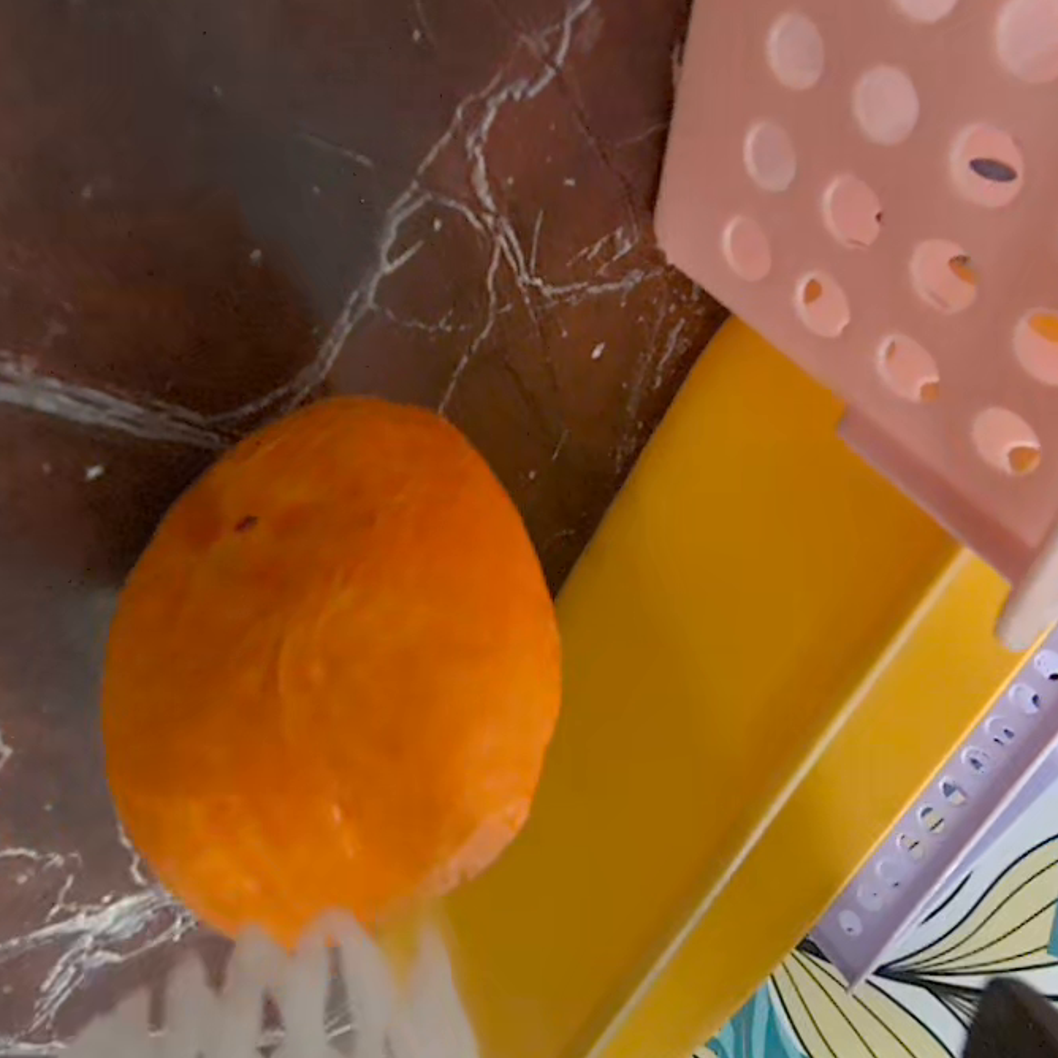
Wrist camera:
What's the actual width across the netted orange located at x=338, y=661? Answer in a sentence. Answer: To grasp the netted orange located at x=338, y=661, the gripper must open about 5.7 cm.
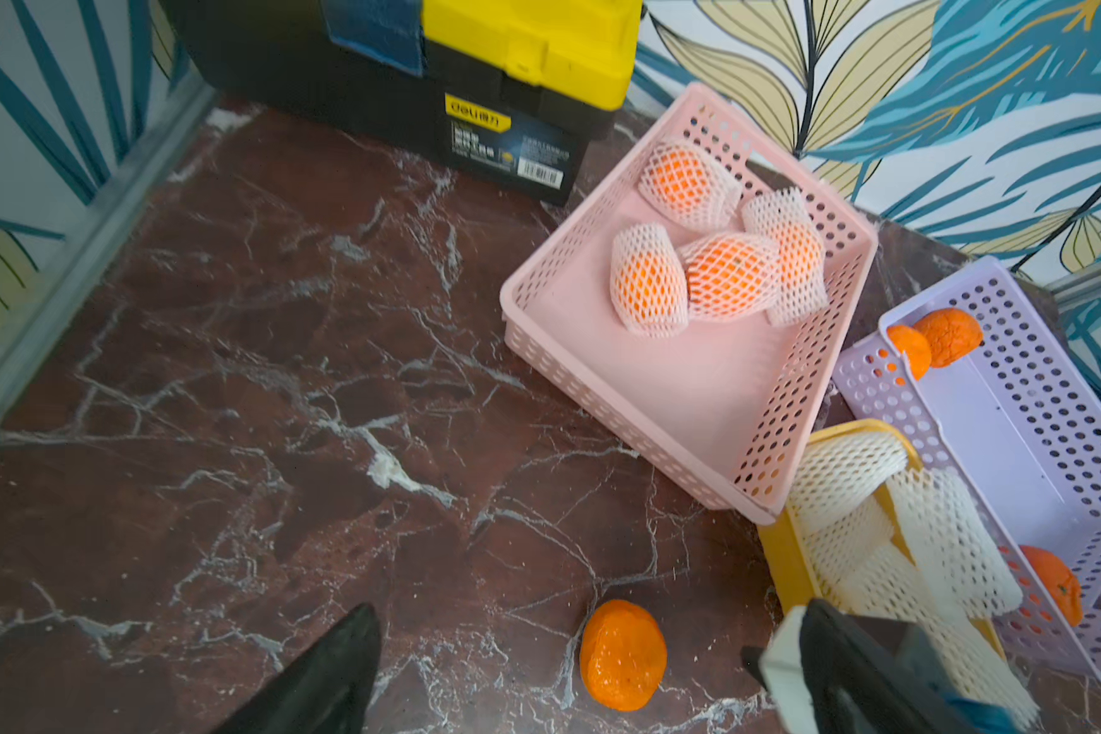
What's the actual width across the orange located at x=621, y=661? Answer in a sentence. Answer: To grasp the orange located at x=621, y=661, the gripper must open about 6.0 cm.
